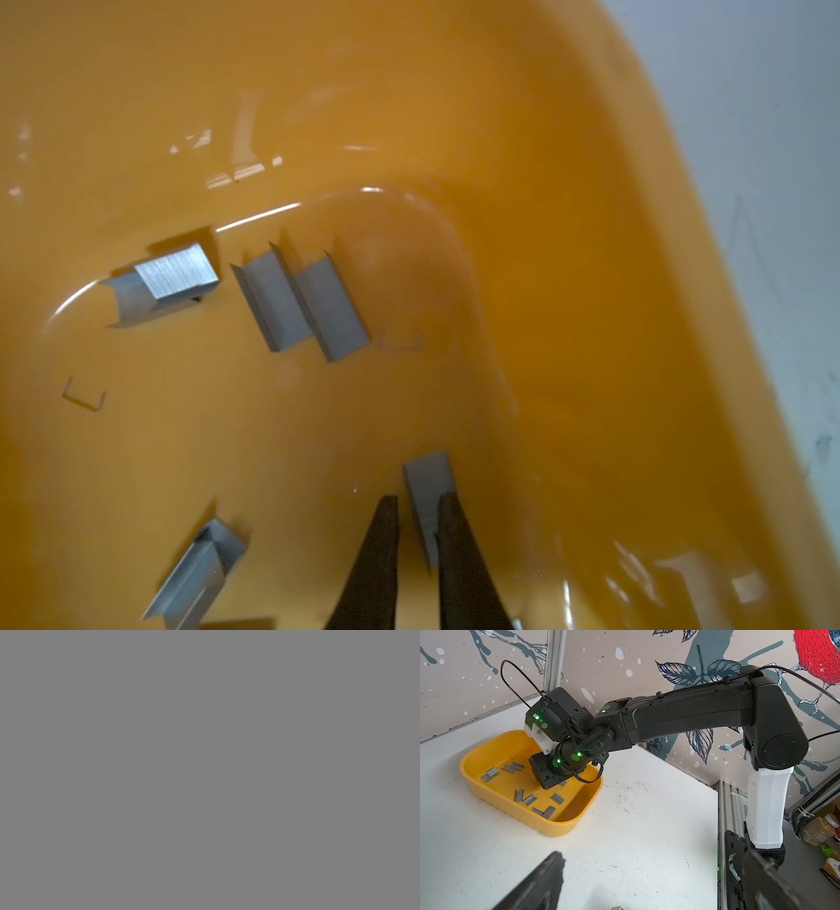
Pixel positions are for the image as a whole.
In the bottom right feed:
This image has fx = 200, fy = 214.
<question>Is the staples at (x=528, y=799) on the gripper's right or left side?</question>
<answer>Left.</answer>
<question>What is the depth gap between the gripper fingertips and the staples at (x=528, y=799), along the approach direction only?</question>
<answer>0.270 metres.</answer>
